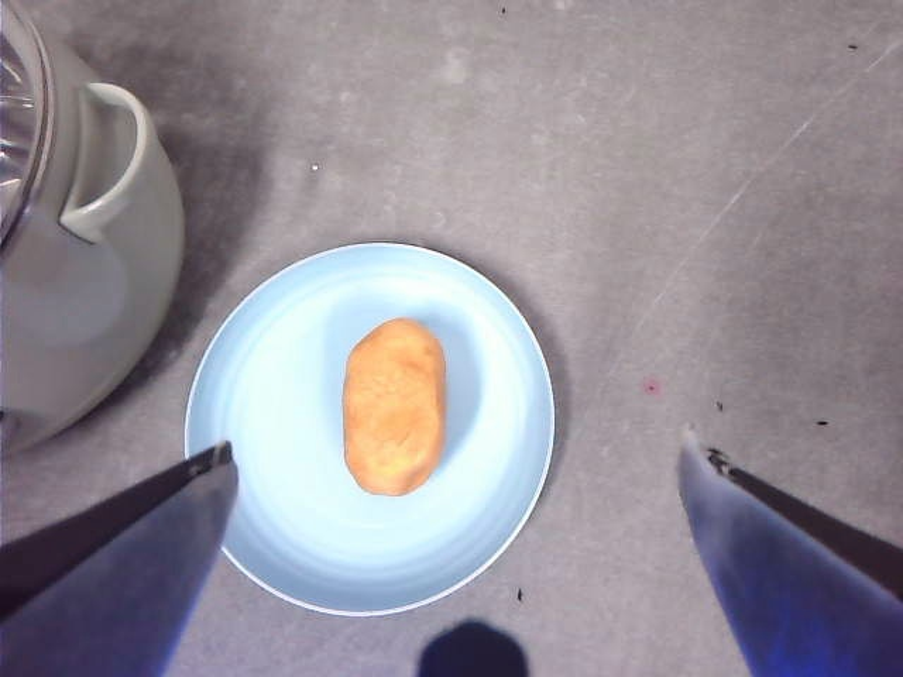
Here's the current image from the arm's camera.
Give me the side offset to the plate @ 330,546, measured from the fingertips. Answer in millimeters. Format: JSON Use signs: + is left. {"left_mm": 70}
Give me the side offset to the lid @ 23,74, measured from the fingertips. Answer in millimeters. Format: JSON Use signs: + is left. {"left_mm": 207}
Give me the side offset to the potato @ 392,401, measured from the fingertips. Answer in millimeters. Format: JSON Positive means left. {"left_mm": 34}
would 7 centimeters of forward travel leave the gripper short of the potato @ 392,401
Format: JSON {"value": true}
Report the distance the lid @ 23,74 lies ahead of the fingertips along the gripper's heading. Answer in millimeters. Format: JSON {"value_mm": 210}
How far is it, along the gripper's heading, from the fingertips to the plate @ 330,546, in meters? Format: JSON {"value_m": 0.163}
